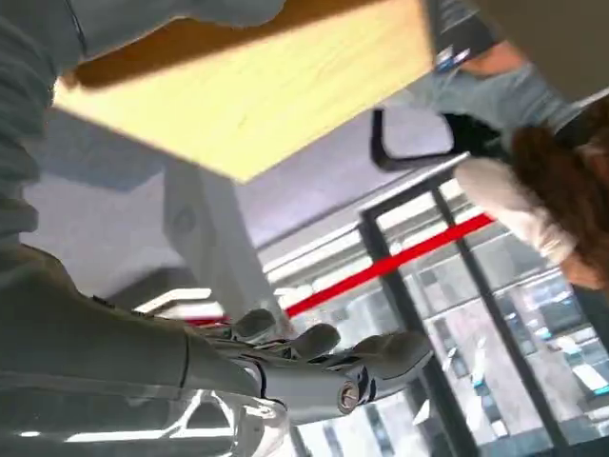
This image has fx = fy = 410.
> Compute the depth of the spot at pixel x=517, y=290 in camera coordinates. [m]
3.23
> Report the depth value at the spot at pixel x=424, y=427. [m]
3.45
> How far away from the viewer does the spot at pixel x=238, y=251 sit? [m]
1.37
> how far is the spot at pixel x=483, y=245 from the spot at pixel x=238, y=251 in real life
[m]
2.65
